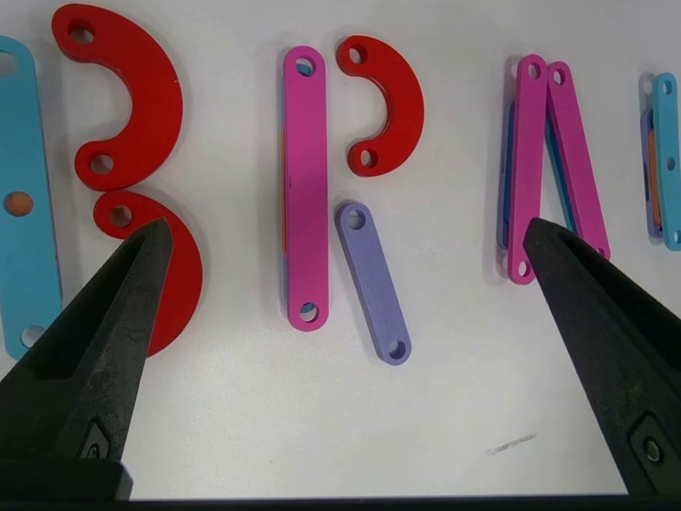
Pixel column 652, row 74 lies at roughly 0.326 m from the camera.
Of the light-blue strip at column 13, row 191 and pixel column 476, row 438, nearest the camera position is the light-blue strip at column 13, row 191.
From the lens, pixel column 340, row 279 is about 0.233 m away.
The depth of pixel column 534, row 178 is 0.268 m.
From the viewpoint of this photo, pixel column 355, row 475 is 0.241 m away.
The direct distance between the light-blue strip at column 13, row 191 and pixel column 355, row 475 works out to 0.205 m.
The photo places pixel column 609, row 328 at a depth of 0.089 m.
Seen from the camera, pixel column 179, row 132 lies at a depth of 0.189 m.
